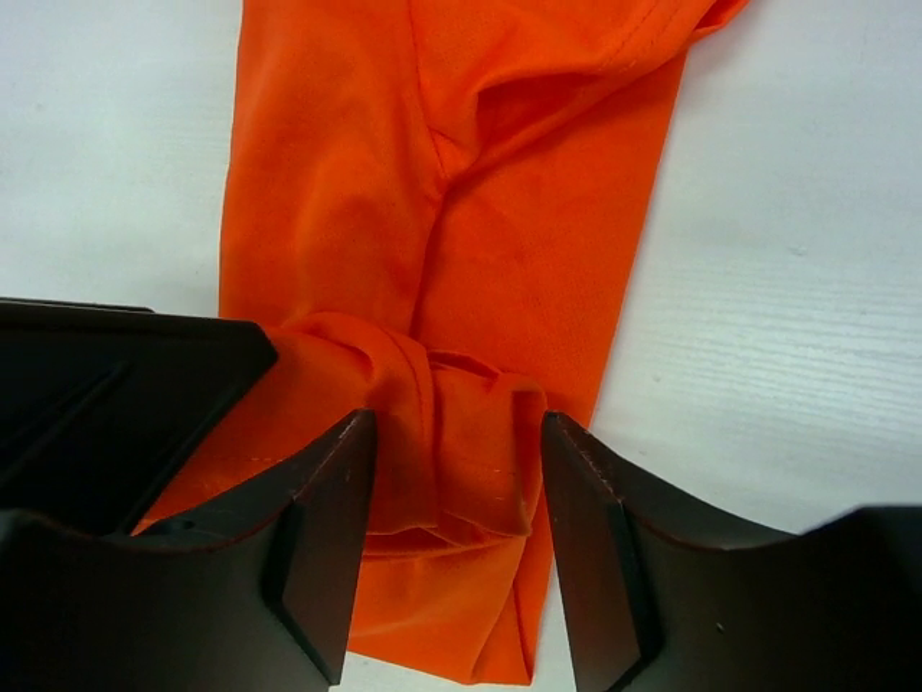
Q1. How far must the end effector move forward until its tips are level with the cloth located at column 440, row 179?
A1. 8.6 cm.

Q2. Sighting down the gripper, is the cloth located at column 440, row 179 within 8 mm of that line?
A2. Nope.

